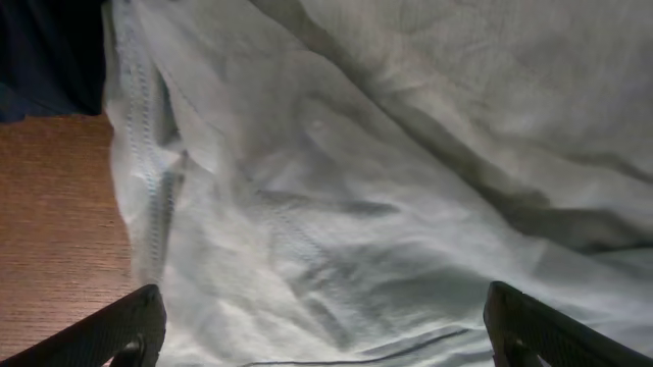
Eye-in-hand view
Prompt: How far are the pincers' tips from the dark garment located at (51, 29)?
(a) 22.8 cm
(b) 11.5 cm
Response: (b) 11.5 cm

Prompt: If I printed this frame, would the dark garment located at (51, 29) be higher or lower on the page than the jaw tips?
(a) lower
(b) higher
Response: (b) higher

